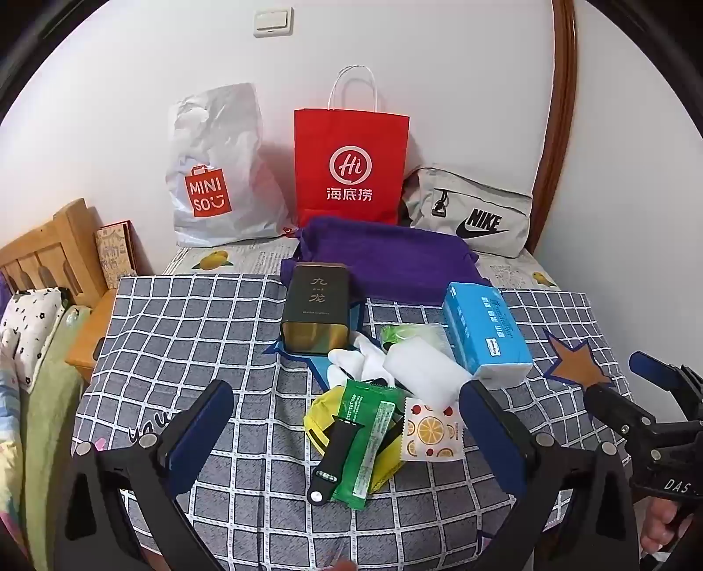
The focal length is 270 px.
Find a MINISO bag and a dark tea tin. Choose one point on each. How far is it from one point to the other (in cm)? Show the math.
MINISO bag: at (211, 175), depth ~ 39.7 cm
Dark tea tin: at (317, 307), depth ~ 31.9 cm
Offset in the image plane ~ 31.3 cm
Depth offset = 39.7 - 31.9 = 7.8 cm
Distance = sqrt(offset in the image plane**2 + depth offset**2) = sqrt(31.3**2 + 7.8**2) = 32.3 cm
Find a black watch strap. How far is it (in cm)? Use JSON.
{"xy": [332, 457], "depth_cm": 22.6}
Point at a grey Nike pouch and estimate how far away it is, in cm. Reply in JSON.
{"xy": [475, 215], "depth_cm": 54.2}
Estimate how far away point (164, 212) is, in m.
0.624
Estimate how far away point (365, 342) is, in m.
0.318
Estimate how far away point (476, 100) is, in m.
0.493
